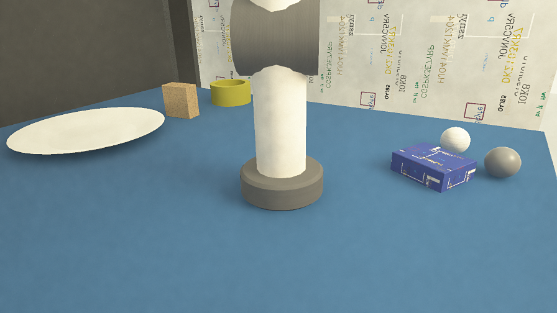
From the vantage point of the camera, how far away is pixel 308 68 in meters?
0.362

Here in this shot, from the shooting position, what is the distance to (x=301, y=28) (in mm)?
336

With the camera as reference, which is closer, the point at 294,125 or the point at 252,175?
the point at 294,125

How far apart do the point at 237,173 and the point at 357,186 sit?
0.173m

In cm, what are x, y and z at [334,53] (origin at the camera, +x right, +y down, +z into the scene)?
(15.3, -28.3, 94.7)

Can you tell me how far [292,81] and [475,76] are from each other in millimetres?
617

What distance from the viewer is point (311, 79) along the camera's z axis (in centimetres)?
101.1

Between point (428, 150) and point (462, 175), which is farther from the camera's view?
point (428, 150)

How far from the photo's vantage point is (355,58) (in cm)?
92.0

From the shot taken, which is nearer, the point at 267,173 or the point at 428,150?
the point at 267,173

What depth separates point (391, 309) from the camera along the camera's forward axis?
0.909ft

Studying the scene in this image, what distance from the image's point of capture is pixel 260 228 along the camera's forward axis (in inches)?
14.99

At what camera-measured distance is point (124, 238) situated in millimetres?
371

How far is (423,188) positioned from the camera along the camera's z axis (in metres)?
0.454

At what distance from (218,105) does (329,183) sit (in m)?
0.463

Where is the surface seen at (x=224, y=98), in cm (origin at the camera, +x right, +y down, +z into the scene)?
(-13.2, -14.1, 83.3)

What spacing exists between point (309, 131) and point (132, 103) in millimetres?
501

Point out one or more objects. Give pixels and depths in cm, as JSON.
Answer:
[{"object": "box", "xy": [180, 100], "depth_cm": 74.3}, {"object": "ball", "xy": [455, 140], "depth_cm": 52.8}]
